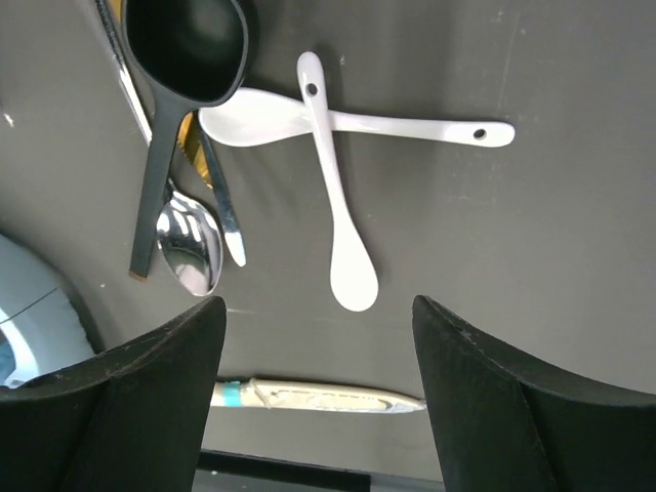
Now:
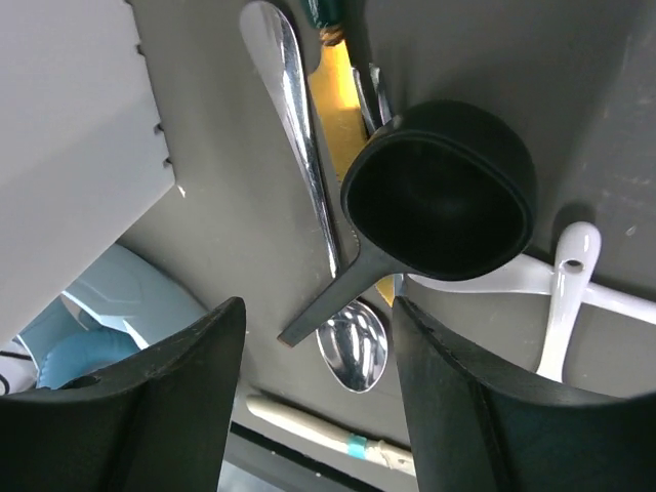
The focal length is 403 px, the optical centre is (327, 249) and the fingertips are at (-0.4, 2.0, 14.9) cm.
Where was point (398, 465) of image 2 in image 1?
[273, 401]
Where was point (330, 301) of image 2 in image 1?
[155, 183]
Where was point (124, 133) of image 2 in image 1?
out of view
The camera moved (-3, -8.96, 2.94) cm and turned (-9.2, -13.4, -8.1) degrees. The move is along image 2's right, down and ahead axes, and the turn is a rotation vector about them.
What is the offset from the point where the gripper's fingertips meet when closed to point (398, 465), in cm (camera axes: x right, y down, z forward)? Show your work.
Same point in image 1: (273, 401)
Lens distortion: small
Corrected for the turn = (273, 401) rotated by (9.2, 13.4, 8.1) degrees = (353, 328)
Disparity in y = 328 - 465 = -137 px
Pixels from centre = 328 - 249 = 79 px
Depth = (focal length * move down - pixels from centre * move ahead) / disparity = (403 * (-8.96) - 79 * 2.94) / (-137) = (-3610.88 - 232.26) / (-137) = -3843.14 / (-137) = 28.1 cm
Right of the camera ≈ 4.9 cm
Down from the camera ≈ 15.3 cm
From the fingertips = (right, down, depth) - fingertips = (4.9, 15.3, 28.1) - (-0.4, 2.0, 14.9) = (5.3, 13.3, 13.2) cm
Would closing now pinch that exact spot? no
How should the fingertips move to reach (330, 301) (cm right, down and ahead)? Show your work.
Same point in image 1: (155, 183)
Lens distortion: small
Corrected for the turn = (155, 183) rotated by (9.2, 13.4, 8.1) degrees = (268, 104)
Disparity in y = 104 - 301 = -197 px
Pixels from centre = 104 - 249 = -145 px
Depth = (focal length * move down - pixels from centre * move ahead) / disparity = (403 * (-8.96) - (-145) * 2.94) / (-197) = (-3610.88 - (-426.3)) / (-197) = -3184.58 / (-197) = 16.2 cm
Right of the camera = (x - centre x) * depth / focal length = (330 - 327) * 16.2 / 403 = 0.1 cm
Down from the camera = (y - centre y) * depth / focal length = (301 - 249) * 16.2 / 403 = 2.1 cm
From the fingertips = (right, down, depth) - fingertips = (0.1, 2.1, 16.2) - (-0.4, 2.0, 14.9) = (0.5, 0.1, 1.3) cm
Would closing now pinch that exact spot? maybe
